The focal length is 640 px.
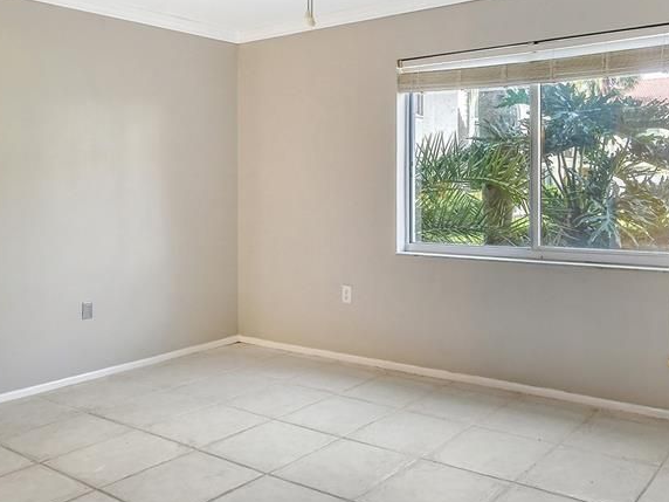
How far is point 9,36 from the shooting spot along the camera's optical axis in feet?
12.2

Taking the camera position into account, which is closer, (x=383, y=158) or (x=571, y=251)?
(x=571, y=251)

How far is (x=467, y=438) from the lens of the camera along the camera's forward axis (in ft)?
9.66

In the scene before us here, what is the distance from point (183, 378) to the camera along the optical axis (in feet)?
13.4

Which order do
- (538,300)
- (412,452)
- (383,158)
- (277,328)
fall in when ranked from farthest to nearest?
(277,328), (383,158), (538,300), (412,452)

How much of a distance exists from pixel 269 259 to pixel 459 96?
1841 millimetres

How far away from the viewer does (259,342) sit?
4864 millimetres

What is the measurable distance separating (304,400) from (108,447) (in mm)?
962

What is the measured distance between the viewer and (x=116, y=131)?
4203mm

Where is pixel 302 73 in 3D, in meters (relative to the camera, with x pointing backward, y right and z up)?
(-4.41, -0.21, 1.22)

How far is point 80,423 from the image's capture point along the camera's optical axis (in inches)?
135

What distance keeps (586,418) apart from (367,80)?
2370 mm

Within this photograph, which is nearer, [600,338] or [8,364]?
[600,338]

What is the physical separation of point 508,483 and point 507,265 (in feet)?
4.38

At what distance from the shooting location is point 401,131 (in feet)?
13.0

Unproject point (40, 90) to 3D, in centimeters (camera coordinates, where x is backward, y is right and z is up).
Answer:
(-386, -163, 91)

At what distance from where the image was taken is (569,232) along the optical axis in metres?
3.35

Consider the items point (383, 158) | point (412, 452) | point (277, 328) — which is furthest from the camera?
point (277, 328)

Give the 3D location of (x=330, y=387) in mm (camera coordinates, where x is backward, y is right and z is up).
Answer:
(-3778, -6, -768)

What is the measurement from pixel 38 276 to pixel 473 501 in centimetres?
277

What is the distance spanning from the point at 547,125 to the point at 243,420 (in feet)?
7.17

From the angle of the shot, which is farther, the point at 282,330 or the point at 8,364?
the point at 282,330

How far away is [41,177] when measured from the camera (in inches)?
154
